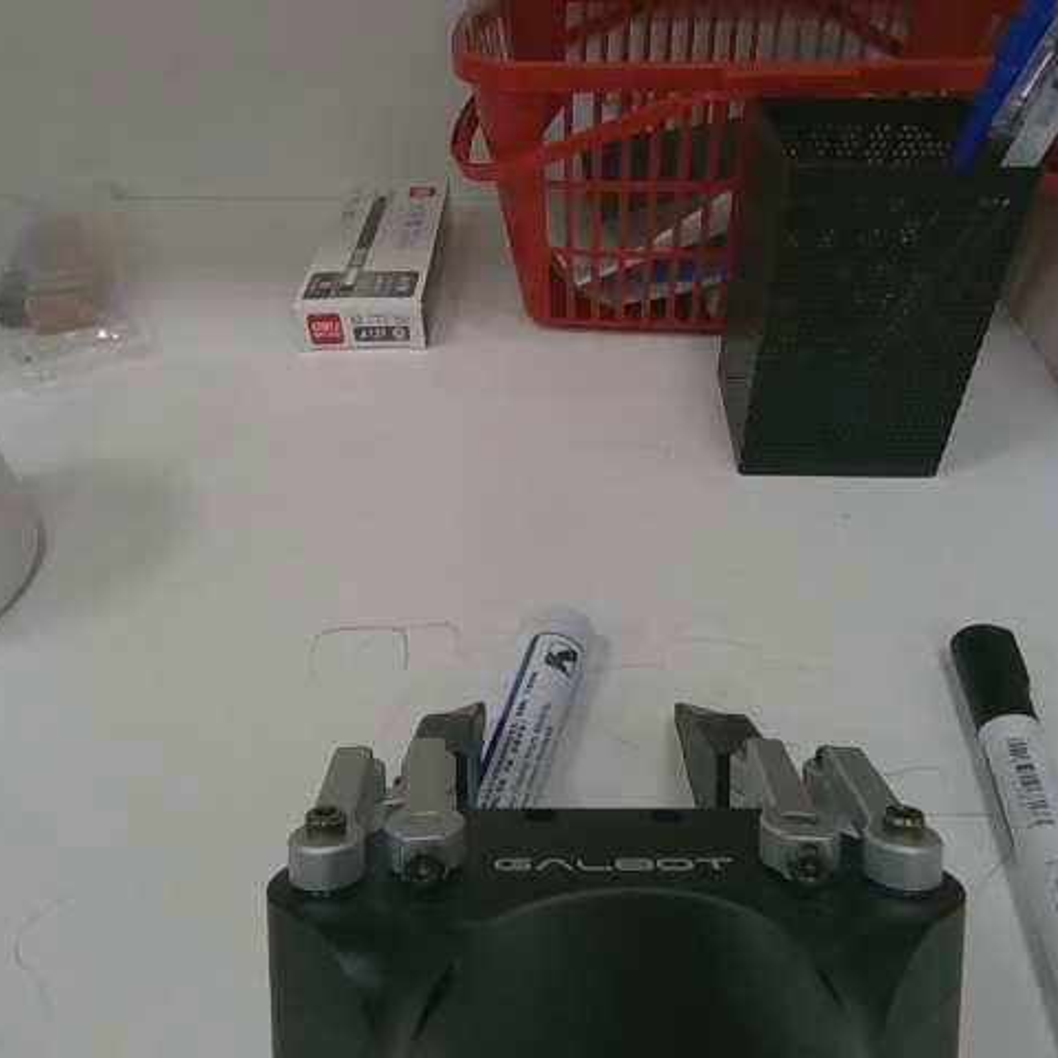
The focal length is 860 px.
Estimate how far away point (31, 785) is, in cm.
22.4
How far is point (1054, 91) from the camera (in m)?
0.228
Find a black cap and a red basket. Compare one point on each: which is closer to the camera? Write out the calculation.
Black cap: at (995, 677), depth ~ 22.5 cm
Red basket: at (611, 104), depth ~ 32.5 cm
Compare the depths: 22.5 < 32.5
Closer to the camera: black cap
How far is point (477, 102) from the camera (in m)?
0.333
